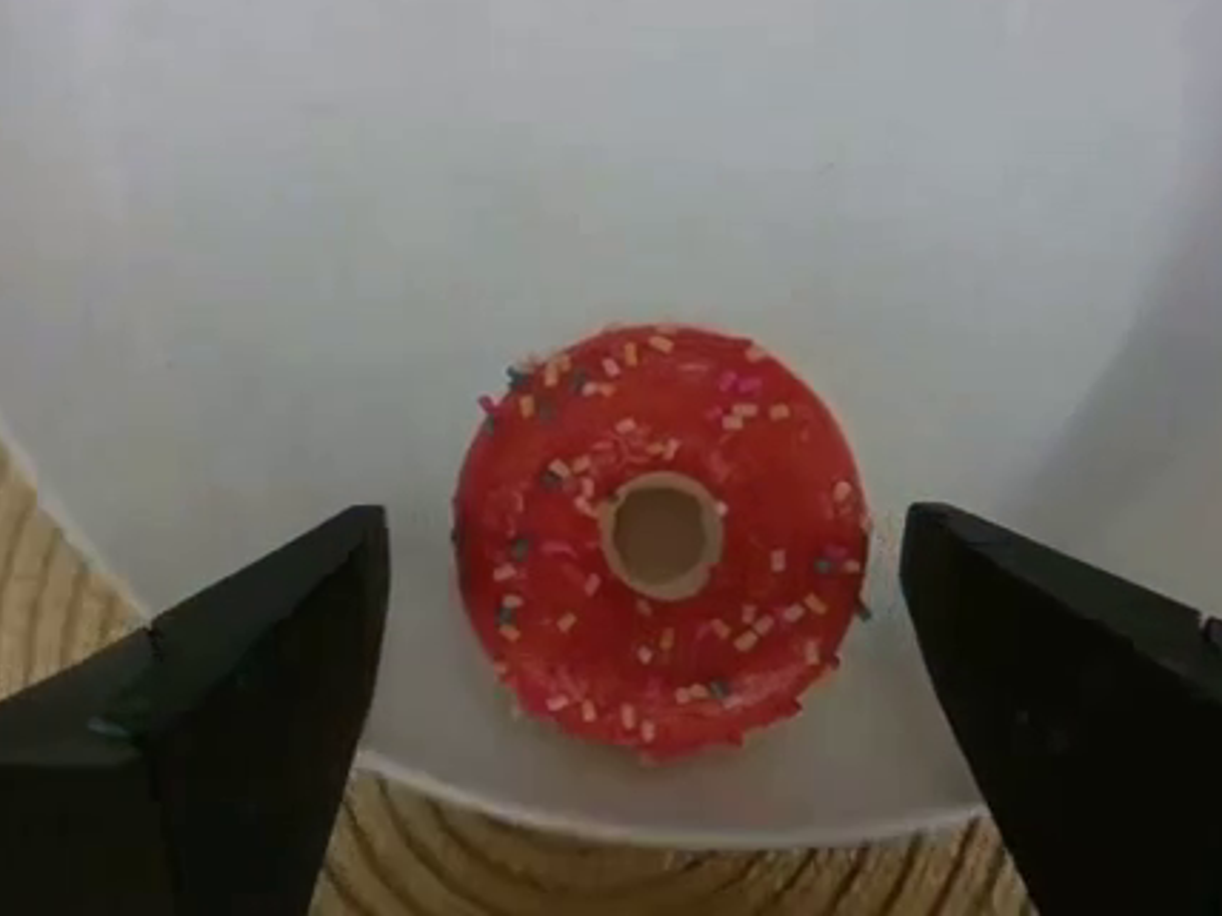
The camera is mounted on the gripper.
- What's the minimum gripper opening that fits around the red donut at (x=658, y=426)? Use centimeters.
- Around 4.6 centimeters.
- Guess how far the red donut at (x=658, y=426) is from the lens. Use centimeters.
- Around 10.3 centimeters.
